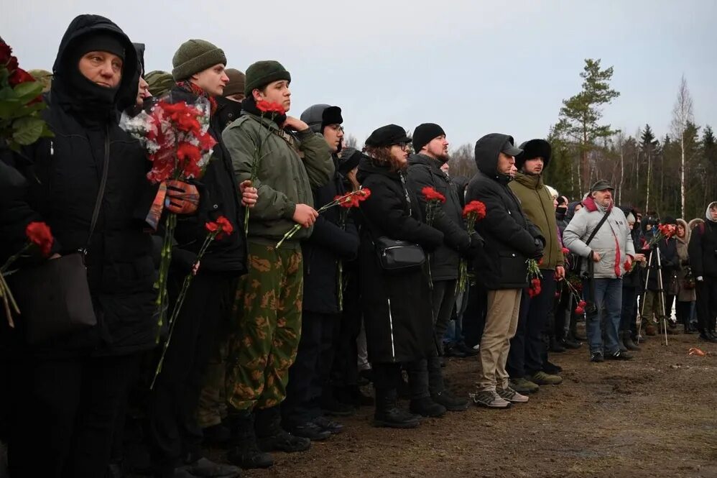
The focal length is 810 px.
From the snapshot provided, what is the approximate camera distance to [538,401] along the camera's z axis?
25.9 feet

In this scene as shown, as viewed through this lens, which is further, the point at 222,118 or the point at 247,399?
the point at 222,118

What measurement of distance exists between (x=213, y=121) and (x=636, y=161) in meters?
70.6

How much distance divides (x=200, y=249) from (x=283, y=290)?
1013 millimetres

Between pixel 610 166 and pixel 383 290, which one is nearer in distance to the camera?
pixel 383 290

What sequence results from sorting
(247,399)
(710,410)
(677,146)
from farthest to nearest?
1. (677,146)
2. (710,410)
3. (247,399)

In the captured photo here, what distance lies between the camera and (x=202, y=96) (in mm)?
4324

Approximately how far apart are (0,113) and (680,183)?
6377 cm

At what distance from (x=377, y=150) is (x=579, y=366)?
5.14m

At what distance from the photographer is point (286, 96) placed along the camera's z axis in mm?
5781

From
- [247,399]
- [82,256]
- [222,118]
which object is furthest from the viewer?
[222,118]

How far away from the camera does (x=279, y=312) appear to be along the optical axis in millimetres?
5398

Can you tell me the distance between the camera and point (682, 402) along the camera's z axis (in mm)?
8031

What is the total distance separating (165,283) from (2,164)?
3.67ft

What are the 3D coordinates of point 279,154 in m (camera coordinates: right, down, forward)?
(-0.54, -0.57, 5.50)

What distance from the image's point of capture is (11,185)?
9.66ft

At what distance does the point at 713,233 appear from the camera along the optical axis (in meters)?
14.0

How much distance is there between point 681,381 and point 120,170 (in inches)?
305

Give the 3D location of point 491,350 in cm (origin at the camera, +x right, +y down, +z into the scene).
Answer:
(124, 104, 755)

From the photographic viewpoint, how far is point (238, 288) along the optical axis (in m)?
5.11

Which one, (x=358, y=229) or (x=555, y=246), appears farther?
(x=555, y=246)

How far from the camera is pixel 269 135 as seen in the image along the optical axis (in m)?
5.52

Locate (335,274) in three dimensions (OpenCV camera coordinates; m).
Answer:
(-0.18, 0.27, 6.21)
